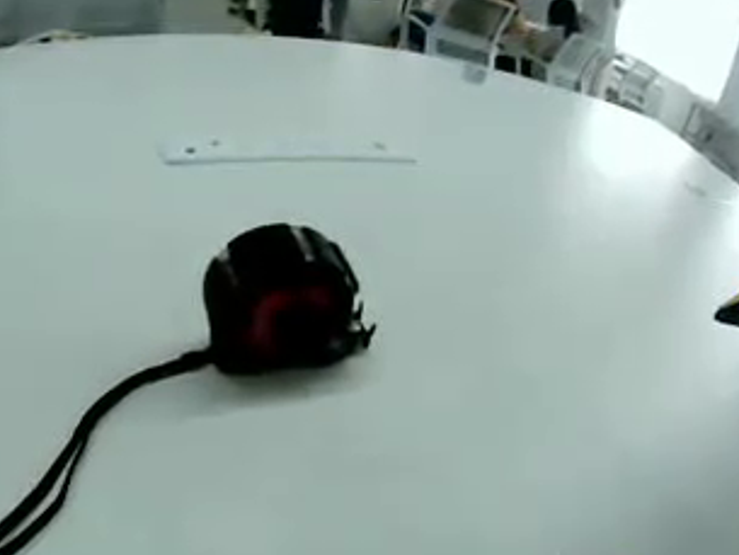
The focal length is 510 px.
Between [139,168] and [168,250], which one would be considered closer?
[168,250]

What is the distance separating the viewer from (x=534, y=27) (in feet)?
11.947

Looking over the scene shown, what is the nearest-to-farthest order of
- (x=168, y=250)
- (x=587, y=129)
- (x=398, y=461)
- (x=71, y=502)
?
(x=71, y=502) → (x=398, y=461) → (x=168, y=250) → (x=587, y=129)

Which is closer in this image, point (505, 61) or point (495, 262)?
point (495, 262)

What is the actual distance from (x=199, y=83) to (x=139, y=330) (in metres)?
0.514

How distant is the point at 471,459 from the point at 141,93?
61.9cm

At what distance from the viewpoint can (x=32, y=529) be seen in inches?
7.26

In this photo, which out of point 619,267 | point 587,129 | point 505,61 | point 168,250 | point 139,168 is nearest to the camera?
point 168,250

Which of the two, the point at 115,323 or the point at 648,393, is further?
the point at 648,393

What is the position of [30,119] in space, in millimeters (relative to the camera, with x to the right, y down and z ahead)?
(-403, -206, 510)

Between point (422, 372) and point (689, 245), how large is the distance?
0.637 meters

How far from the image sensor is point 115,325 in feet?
0.997

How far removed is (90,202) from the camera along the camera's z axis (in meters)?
0.403

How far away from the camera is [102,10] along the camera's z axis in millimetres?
891

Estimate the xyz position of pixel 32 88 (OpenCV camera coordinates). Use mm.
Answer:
(-467, -288, 590)

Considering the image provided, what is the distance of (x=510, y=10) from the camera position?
3.043m

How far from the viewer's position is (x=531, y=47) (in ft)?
12.141

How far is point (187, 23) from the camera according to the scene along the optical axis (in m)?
2.918

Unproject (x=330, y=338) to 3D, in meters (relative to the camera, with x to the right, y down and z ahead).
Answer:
(-0.023, 0.036, 0.307)

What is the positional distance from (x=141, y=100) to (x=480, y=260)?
0.472 metres

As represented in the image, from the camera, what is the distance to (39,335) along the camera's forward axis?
279 millimetres

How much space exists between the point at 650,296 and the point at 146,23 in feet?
3.528

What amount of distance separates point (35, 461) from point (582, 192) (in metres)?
0.749
